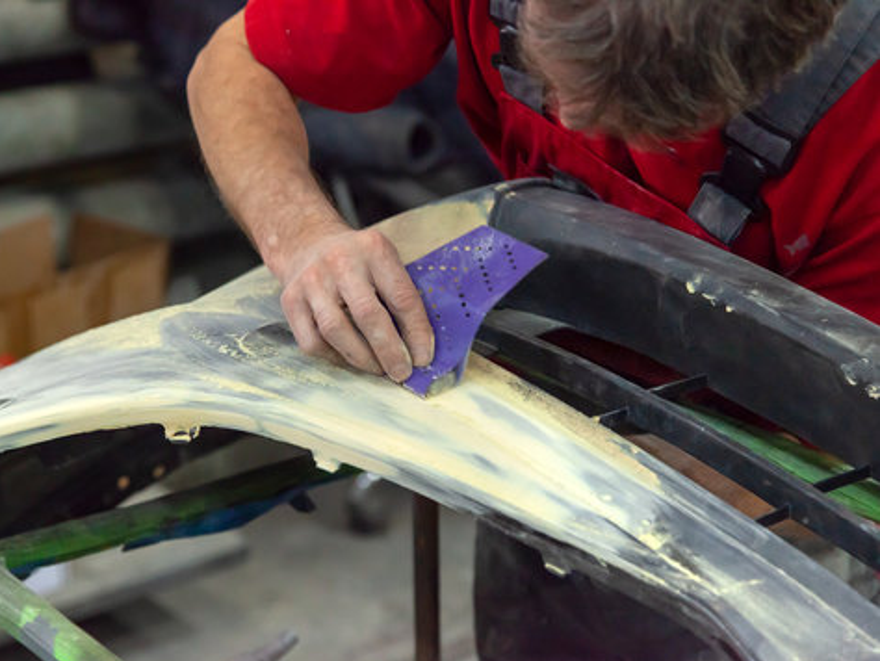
Q: Which is nearer in depth, the purple sanding block or the cardboard box at pixel column 45, row 294?
A: The purple sanding block is closer.
Q: What distance separates pixel column 474, row 470 from the camera?
A: Maybe 1.46 m.
Q: What is the depth value of pixel column 405, row 38?
A: Close to 1.87 m.
